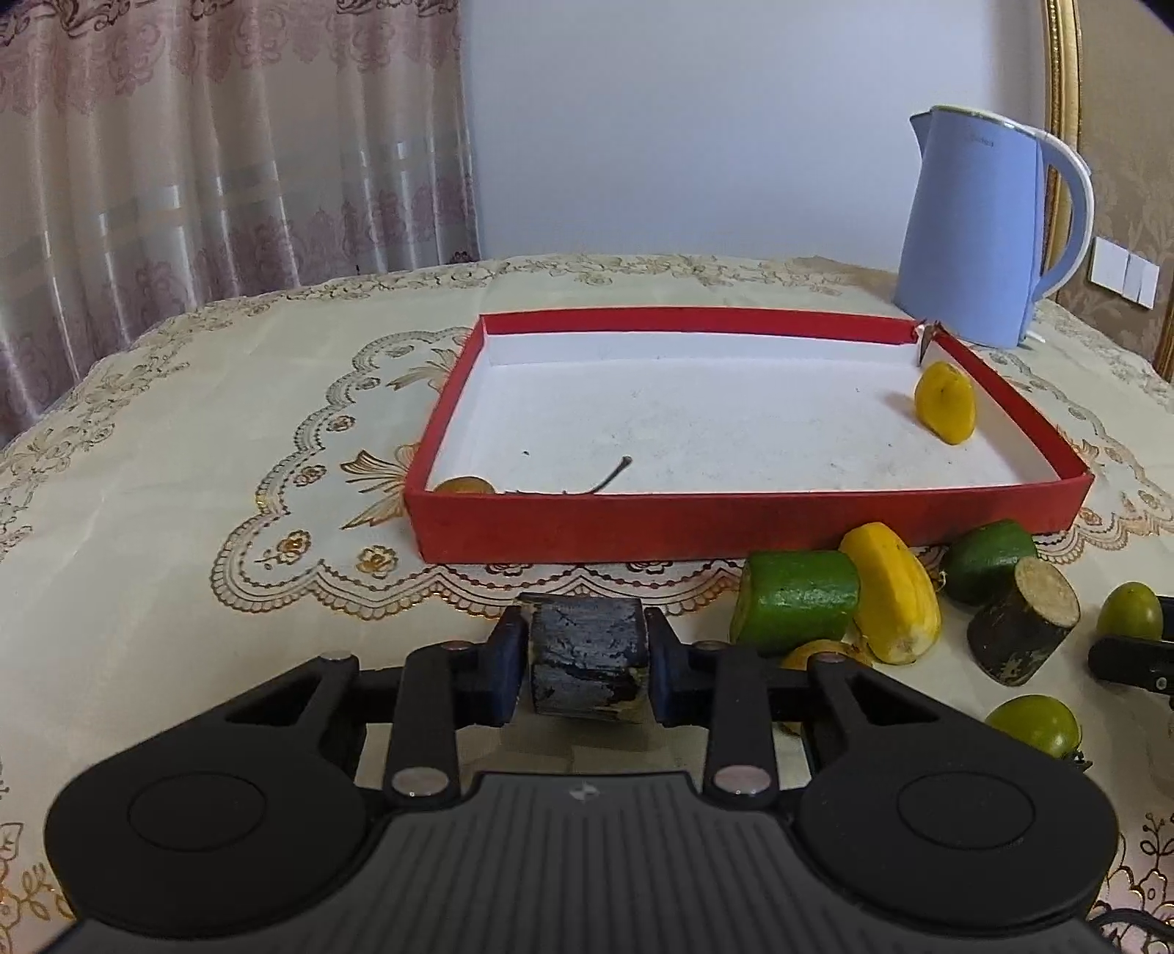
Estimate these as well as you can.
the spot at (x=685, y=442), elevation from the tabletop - 0 millimetres
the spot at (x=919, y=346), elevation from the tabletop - 20 millimetres
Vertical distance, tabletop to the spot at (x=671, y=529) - 21 millimetres
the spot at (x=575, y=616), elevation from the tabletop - 41 millimetres
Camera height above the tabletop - 147 millimetres
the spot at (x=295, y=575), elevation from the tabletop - 0 millimetres
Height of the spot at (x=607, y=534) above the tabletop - 19 millimetres
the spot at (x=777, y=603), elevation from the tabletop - 28 millimetres
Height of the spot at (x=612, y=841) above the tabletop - 86 millimetres
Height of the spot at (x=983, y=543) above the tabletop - 25 millimetres
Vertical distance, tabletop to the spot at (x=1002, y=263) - 82 millimetres
